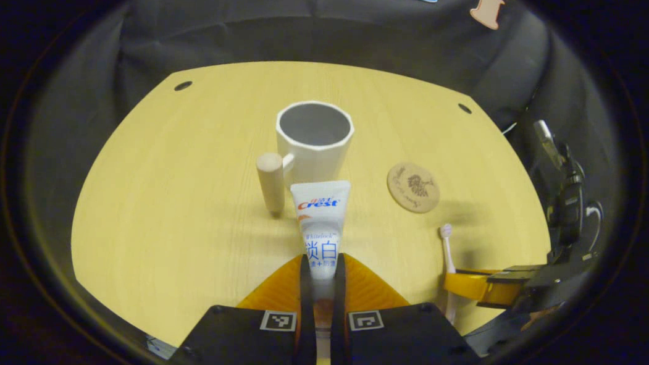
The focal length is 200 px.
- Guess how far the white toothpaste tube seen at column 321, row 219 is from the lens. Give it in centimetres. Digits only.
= 14.6
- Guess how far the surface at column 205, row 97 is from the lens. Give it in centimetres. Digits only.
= 37.4
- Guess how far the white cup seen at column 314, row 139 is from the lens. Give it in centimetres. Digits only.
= 26.5
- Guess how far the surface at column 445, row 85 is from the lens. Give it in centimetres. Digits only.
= 56.3
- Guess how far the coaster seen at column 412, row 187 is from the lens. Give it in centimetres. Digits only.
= 29.2
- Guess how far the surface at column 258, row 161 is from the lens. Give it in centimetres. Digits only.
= 16.1
